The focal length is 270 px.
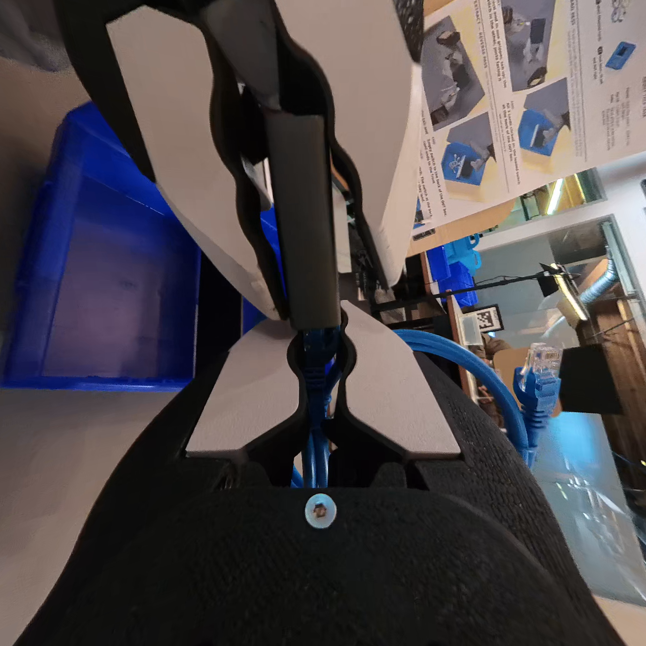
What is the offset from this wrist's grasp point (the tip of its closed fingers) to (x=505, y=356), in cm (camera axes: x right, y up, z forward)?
(97.7, -18.9, 130.5)

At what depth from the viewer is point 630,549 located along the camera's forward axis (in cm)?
255.2

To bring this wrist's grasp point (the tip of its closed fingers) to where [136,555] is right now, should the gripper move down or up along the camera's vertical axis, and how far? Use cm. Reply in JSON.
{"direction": "down", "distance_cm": 4.6}

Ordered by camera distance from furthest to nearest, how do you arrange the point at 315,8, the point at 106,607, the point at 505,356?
the point at 505,356 → the point at 315,8 → the point at 106,607

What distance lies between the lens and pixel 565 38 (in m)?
0.381

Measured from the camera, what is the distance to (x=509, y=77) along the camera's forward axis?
401 mm

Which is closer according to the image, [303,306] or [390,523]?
[390,523]

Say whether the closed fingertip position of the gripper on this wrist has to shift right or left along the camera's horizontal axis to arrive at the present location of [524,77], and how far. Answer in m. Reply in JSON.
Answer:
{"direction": "right", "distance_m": 0.298}

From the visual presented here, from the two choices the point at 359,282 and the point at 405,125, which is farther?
the point at 359,282

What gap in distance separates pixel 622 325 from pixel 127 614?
469.4 cm

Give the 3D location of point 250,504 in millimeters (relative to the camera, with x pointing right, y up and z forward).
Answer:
(-14, -34, 51)

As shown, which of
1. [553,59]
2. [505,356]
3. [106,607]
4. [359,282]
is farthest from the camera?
[505,356]

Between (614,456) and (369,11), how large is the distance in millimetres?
4212

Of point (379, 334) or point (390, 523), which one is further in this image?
point (379, 334)

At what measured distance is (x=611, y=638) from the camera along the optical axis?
4.0 centimetres

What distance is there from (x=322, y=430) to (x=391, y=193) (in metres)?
0.089

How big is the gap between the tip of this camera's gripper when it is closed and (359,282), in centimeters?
55.5

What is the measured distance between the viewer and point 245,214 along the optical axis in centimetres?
8.1

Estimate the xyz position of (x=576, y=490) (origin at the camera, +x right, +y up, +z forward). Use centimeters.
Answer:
(262.4, -173.1, 280.9)

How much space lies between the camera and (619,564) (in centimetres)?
256.7

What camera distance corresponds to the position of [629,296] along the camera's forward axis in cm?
291.3

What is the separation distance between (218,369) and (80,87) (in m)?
0.359

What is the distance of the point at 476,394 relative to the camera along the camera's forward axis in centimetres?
158.1

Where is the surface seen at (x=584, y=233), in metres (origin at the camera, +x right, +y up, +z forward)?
(3.168, 1.087, 3.286)

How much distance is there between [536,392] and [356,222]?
11.2 centimetres

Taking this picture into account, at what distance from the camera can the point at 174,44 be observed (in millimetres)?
72

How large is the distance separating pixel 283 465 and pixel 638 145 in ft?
2.110
